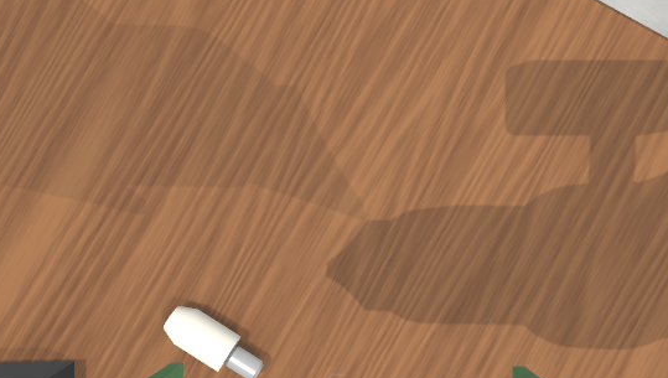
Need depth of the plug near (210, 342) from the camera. 23.4 centimetres
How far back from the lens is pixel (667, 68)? 23.1 centimetres
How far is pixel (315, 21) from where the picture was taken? 24.0 centimetres
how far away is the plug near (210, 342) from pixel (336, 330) 5.1 centimetres
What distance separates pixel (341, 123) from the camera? 24.2 centimetres
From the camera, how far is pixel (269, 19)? 24.2 centimetres
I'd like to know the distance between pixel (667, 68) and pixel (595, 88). 3.1 centimetres
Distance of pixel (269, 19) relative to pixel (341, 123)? 5.4 centimetres
